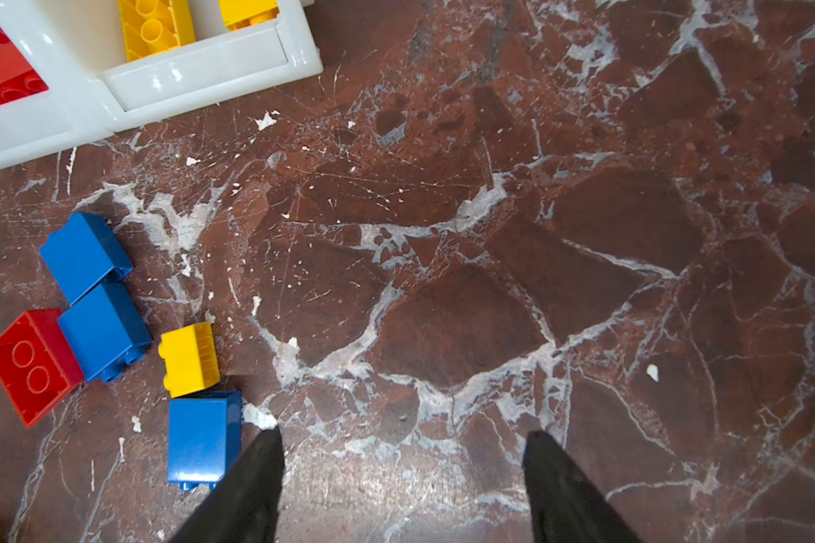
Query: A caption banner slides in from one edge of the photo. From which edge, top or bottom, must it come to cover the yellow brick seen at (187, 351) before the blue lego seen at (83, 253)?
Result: Bottom
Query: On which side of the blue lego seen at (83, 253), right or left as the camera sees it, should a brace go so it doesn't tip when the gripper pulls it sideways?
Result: Right
